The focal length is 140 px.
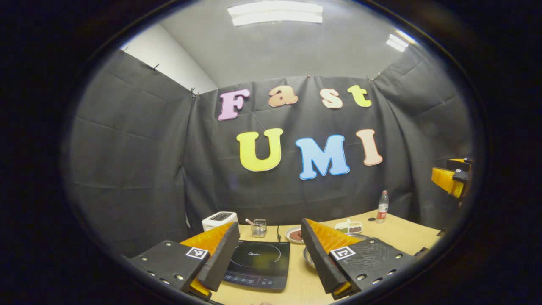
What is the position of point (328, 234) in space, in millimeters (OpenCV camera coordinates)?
(57, 88, 104)

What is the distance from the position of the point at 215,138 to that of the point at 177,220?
854mm

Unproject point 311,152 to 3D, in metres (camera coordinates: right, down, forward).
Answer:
(0.292, -0.024, 0.956)

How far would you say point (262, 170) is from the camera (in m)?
0.961

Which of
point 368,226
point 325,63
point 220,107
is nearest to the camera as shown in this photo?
point 368,226

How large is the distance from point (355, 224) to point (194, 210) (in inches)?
47.49

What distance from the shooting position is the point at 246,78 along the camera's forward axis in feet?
7.696

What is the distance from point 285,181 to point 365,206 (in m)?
0.694

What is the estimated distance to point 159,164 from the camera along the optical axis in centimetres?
77.7

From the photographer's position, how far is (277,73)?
221.1 centimetres

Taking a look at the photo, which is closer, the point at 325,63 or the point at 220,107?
the point at 220,107

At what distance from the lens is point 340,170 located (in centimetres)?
89.7

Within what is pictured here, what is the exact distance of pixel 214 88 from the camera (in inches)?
90.41

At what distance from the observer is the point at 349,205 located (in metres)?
0.827

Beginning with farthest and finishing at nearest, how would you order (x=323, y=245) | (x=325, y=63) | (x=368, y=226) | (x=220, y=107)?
(x=325, y=63) > (x=220, y=107) > (x=368, y=226) > (x=323, y=245)

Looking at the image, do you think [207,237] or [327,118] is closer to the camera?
[207,237]

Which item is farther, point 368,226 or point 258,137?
point 258,137

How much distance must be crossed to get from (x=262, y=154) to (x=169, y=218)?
94.5 cm

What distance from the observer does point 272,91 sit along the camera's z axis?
112.0cm

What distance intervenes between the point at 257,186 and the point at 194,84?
2091 mm

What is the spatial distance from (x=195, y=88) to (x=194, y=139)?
3.971 feet

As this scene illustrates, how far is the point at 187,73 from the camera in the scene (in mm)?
1498

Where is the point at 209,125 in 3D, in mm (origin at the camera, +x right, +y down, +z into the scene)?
(-562, -311, 1120)
